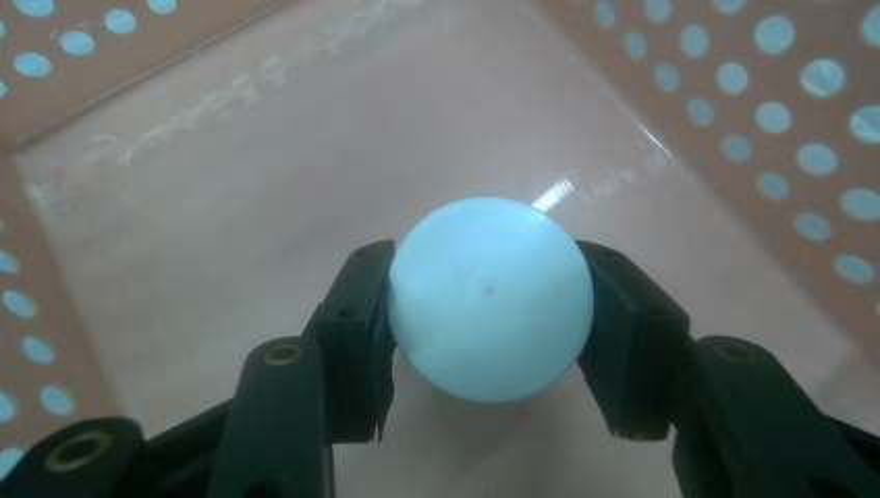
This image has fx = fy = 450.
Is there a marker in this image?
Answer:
no
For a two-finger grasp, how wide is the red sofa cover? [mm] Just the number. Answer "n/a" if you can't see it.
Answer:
n/a
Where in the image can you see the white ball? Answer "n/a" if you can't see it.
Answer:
(488, 301)
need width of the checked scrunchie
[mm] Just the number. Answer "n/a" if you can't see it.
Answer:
n/a
